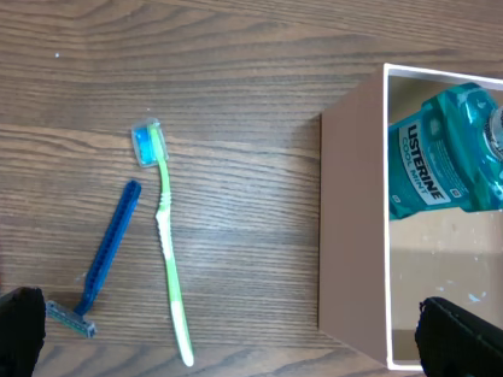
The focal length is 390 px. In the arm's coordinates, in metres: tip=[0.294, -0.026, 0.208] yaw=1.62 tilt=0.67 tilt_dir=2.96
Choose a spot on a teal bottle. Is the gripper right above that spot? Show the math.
Teal bottle: at (465, 146)
Where the gripper would land: (177, 269)
Error right in the picture ~ 0.148 m
Error up in the picture ~ 0.072 m
Picture right, in the arm's axes = (cos(yaw), sin(yaw)) = (cos(1.62), sin(1.62)) = (-0.049, 0.999)
Picture up, in the arm's axes = (-sin(yaw), cos(yaw)) = (-0.999, -0.049)
Move = error right * picture right + error up * picture up = 0.148 * (-0.049, 0.999) + 0.072 * (-0.999, -0.049) = (-0.079, 0.144) m
Goal = tip + move = (0.294, -0.026) + (-0.079, 0.144) = (0.215, 0.118) m
Distance to move = sqrt((-0.079)**2 + 0.144**2) = 0.164 m
Lined up (within 0.02 m)? 0.164 >= 0.02, so no
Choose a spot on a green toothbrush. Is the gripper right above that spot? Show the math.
Green toothbrush: at (146, 134)
Where the gripper would land: (177, 269)
Error right in the picture ~ -0.028 m
Error up in the picture ~ 0.104 m
Picture right, in the arm's axes = (cos(yaw), sin(yaw)) = (cos(1.62), sin(1.62)) = (-0.049, 0.999)
Picture up, in the arm's axes = (-sin(yaw), cos(yaw)) = (-0.999, -0.049)
Move = error right * picture right + error up * picture up = -0.028 * (-0.049, 0.999) + 0.104 * (-0.999, -0.049) = (-0.103, -0.033) m
Goal = tip + move = (0.294, -0.026) + (-0.103, -0.033) = (0.191, -0.059) m
Distance to move = sqrt((-0.103)**2 + (-0.033)**2) = 0.108 m
Lined up (within 0.02 m)? 0.108 >= 0.02, so no
